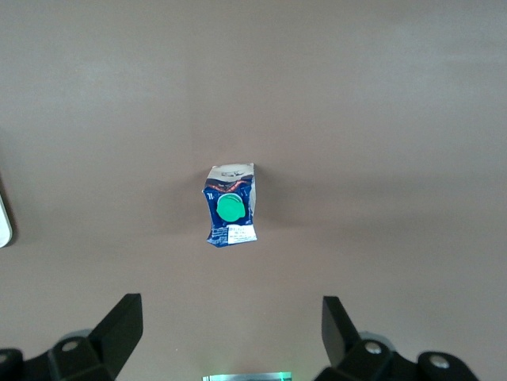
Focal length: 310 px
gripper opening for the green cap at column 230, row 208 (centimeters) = 3
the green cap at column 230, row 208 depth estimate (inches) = 15
